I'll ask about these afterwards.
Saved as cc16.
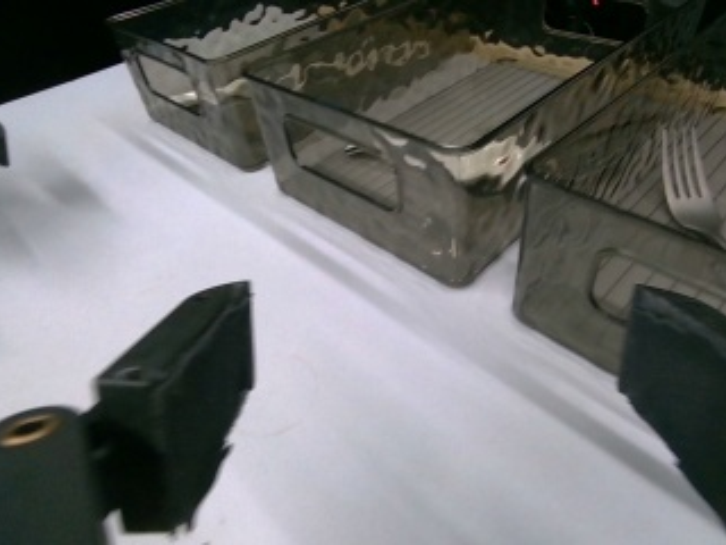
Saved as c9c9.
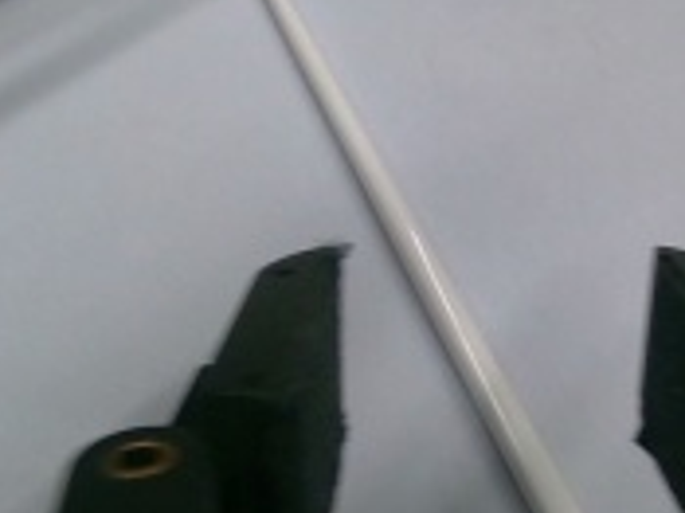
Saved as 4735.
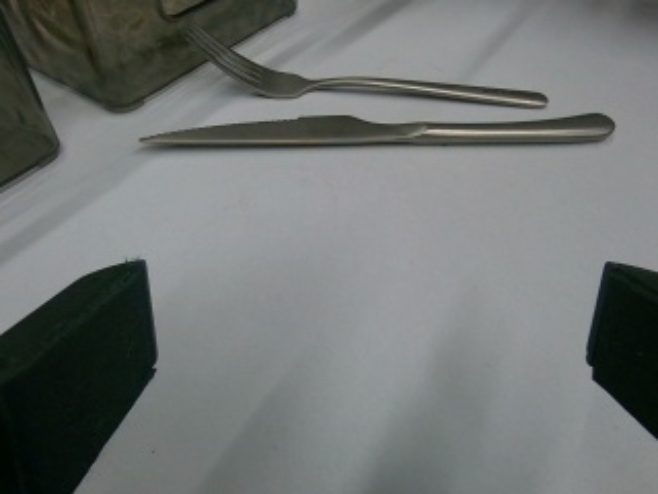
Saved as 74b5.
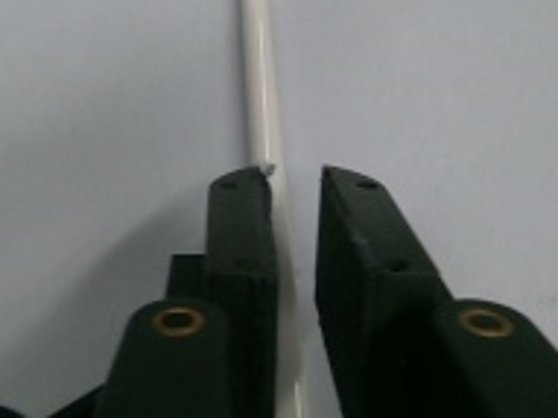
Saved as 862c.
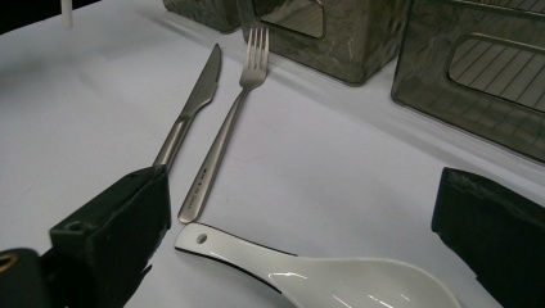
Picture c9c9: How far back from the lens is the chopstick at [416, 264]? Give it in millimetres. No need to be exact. 163
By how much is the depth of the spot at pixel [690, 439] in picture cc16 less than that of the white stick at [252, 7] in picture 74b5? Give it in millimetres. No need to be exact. 64
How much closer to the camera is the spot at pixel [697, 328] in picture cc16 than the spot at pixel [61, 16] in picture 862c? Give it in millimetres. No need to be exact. 370
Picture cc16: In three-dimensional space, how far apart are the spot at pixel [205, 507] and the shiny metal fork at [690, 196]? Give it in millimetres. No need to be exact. 279
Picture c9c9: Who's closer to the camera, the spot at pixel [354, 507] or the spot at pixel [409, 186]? spot at pixel [354, 507]
